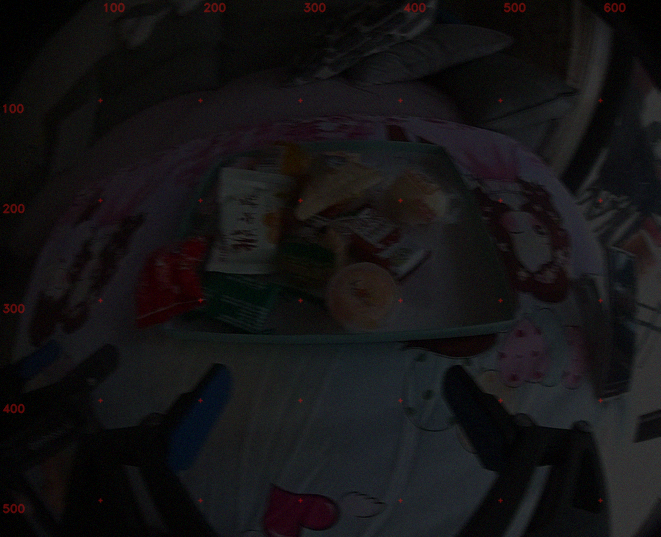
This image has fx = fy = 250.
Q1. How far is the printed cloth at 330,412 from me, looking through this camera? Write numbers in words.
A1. Sixteen centimetres

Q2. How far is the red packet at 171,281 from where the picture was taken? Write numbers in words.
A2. Sixteen centimetres

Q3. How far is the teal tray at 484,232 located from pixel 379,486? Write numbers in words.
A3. Twenty-three centimetres

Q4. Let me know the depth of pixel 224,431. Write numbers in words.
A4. Sixteen centimetres

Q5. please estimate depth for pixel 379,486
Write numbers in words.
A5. Thirteen centimetres

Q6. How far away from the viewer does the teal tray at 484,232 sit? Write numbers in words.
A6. Twenty centimetres

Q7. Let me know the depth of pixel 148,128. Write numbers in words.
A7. Fifty-two centimetres

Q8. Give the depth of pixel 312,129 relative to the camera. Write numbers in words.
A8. Thirty-four centimetres

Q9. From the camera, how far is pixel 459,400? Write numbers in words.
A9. Nine centimetres

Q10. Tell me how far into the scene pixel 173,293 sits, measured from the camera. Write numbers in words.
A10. Sixteen centimetres

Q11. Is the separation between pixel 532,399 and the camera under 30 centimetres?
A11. Yes

